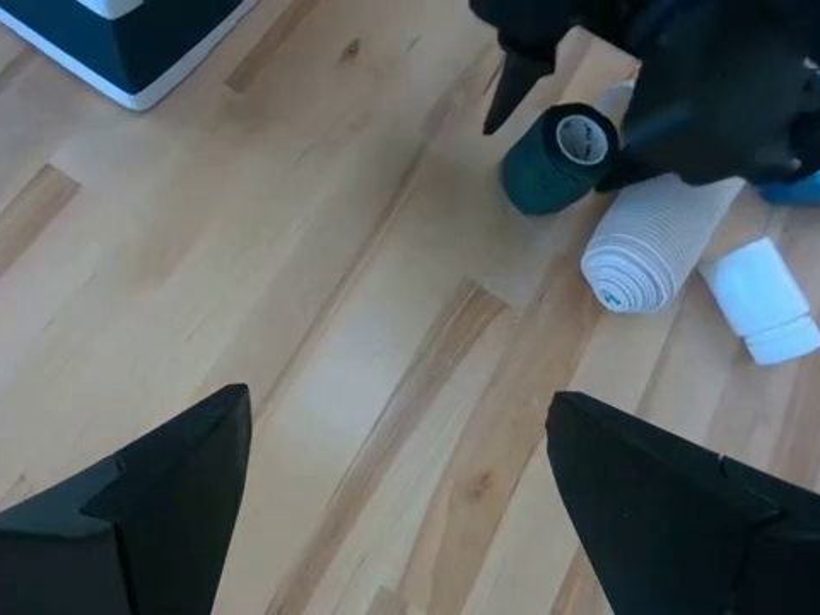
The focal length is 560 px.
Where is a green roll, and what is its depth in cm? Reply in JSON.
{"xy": [561, 158], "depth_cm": 29.7}
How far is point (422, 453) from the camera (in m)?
0.296
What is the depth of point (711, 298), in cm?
35.1
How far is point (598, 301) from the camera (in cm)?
33.5
